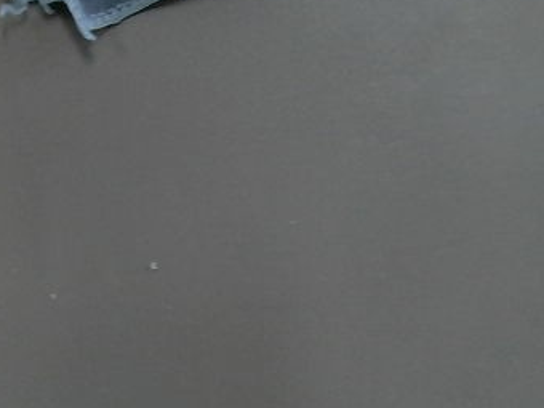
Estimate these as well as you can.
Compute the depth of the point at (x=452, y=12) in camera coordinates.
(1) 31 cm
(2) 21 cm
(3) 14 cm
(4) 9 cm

1

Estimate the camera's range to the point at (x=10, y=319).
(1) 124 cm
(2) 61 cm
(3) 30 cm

3

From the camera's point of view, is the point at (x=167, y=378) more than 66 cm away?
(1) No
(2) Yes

1

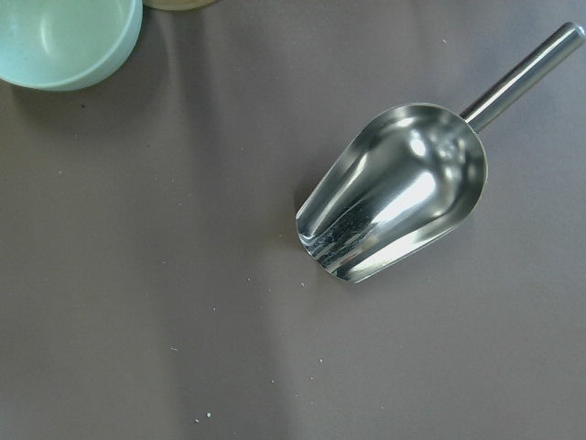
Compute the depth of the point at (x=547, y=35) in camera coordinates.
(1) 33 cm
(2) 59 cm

1

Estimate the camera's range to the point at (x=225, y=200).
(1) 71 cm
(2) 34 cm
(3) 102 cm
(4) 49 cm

2

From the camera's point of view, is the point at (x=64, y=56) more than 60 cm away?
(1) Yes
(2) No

2

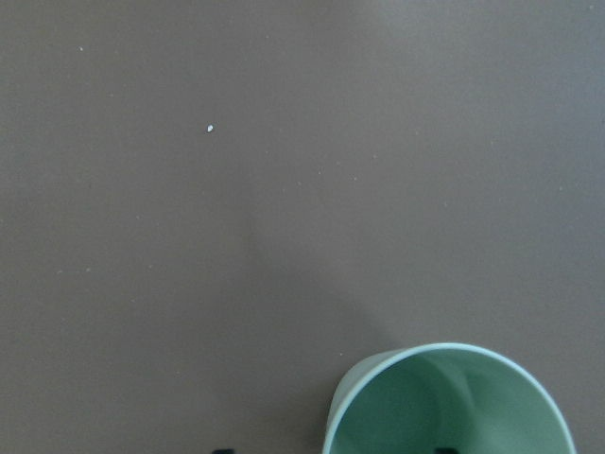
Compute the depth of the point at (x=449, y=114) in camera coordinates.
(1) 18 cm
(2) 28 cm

2

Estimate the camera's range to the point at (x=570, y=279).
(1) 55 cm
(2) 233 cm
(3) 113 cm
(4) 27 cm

4

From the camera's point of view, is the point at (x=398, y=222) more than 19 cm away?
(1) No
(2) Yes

2

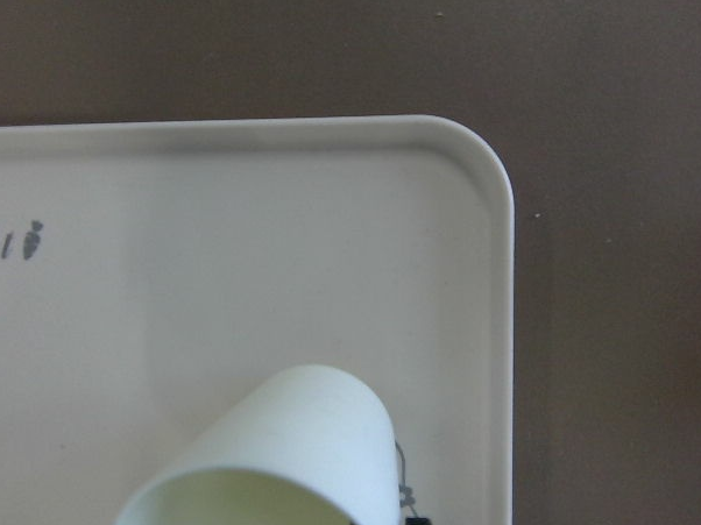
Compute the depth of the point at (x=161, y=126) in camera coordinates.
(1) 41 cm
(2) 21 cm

2

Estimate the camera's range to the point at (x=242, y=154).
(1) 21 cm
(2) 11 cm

1

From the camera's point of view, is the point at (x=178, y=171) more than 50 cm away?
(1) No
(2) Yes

1

